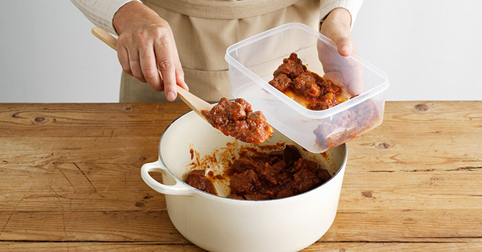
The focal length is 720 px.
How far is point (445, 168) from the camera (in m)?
0.995
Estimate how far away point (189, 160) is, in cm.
100.7
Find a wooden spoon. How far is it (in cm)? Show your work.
Position in the image: (181, 92)
Endpoints: (93, 28), (210, 110)
Span in the image = sqrt((210 - 93)**2 + (110 - 28)**2) = 143 px
Real span ~ 18.3 cm
Depth = focal length * real span / span in the image = 720 * 18.3 / 143 = 92.1 cm
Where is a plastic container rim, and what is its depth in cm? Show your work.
Position in the image: (292, 101)
Endpoints: (227, 49), (384, 90)
Span in the image = sqrt((384 - 227)**2 + (90 - 49)**2) = 162 px
Real span ~ 19.2 cm
Depth = focal length * real span / span in the image = 720 * 19.2 / 162 = 85.3 cm
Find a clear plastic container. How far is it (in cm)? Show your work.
Position in the image: (290, 112)
Endpoints: (227, 50), (381, 119)
Span in the image = sqrt((381 - 227)**2 + (119 - 50)**2) = 169 px
Real span ~ 21.5 cm
Depth = focal length * real span / span in the image = 720 * 21.5 / 169 = 91.6 cm
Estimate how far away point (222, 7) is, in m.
1.066
